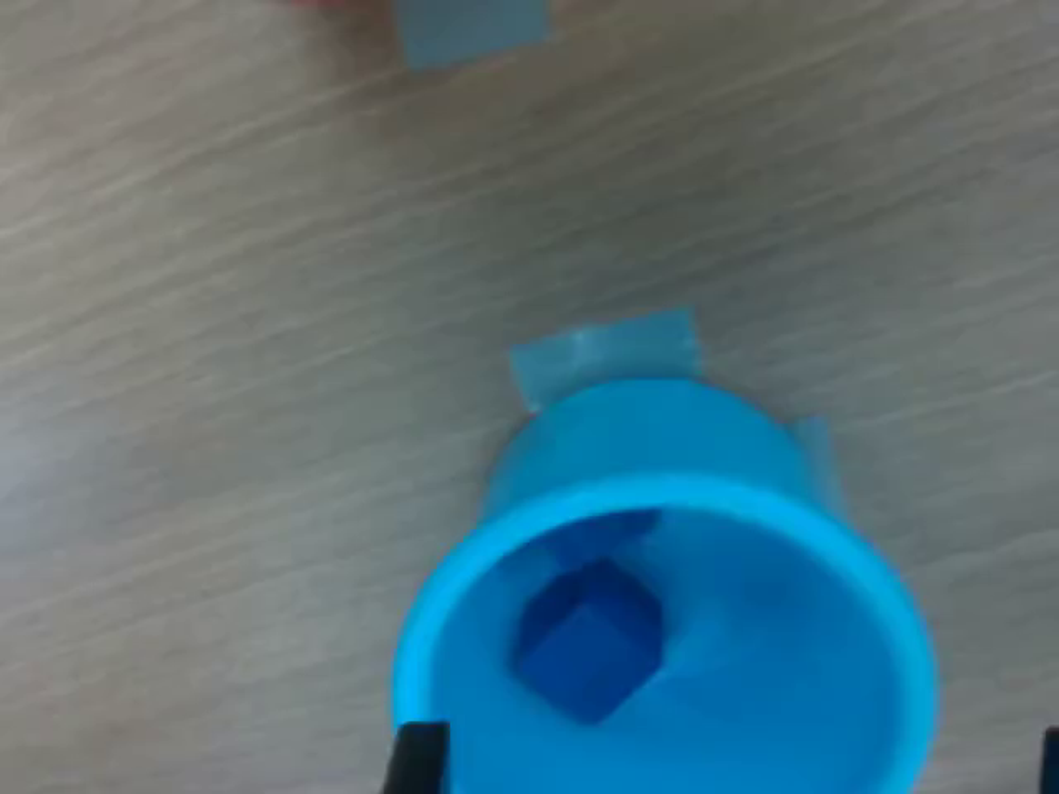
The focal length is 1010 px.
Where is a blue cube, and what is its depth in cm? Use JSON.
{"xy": [589, 629], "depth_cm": 23.9}
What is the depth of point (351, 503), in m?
0.262
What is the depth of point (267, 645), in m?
0.280
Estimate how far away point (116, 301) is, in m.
0.246
